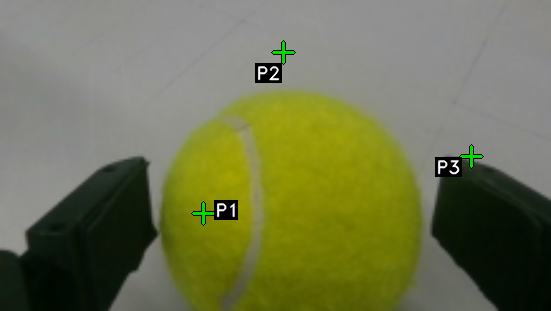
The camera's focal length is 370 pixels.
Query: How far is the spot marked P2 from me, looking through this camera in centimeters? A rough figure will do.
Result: Around 19 centimetres.
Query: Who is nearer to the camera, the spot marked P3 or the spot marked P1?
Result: The spot marked P1.
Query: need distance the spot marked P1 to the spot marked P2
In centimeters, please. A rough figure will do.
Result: Around 14 centimetres.
